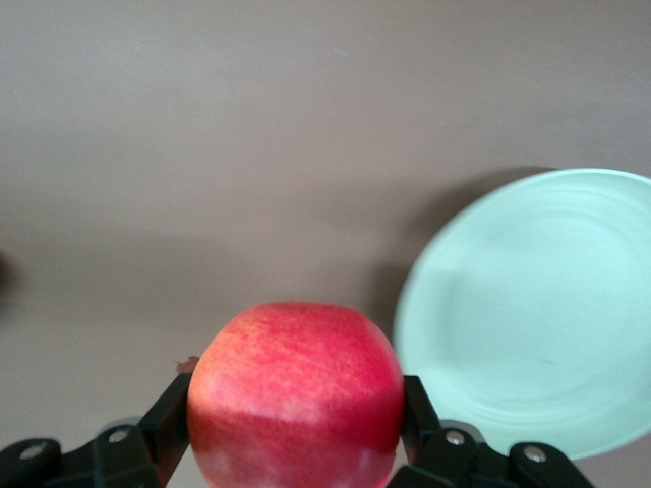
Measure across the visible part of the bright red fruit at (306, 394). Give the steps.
True span ≈ 7.1 cm
Edges: (188, 394), (403, 394)
Span in the image = 403 − 188 = 215 px
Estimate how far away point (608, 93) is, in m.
0.255
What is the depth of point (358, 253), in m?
0.289
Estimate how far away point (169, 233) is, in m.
0.289
